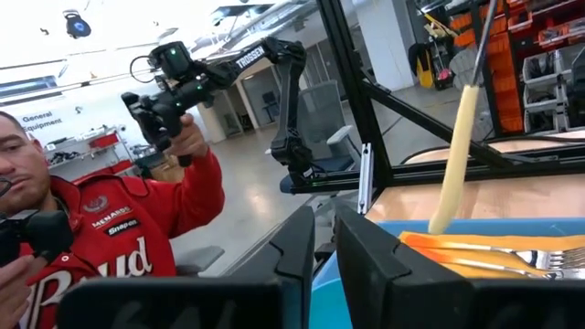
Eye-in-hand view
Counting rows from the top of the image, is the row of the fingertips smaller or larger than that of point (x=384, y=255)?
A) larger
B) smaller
B
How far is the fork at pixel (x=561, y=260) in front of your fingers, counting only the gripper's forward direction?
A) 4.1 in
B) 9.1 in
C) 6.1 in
C
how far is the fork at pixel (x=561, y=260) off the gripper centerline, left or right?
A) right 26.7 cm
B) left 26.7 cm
A
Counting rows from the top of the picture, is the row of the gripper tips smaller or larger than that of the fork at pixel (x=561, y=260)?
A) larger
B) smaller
B
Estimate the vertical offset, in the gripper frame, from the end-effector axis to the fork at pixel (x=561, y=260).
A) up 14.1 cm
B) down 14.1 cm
B
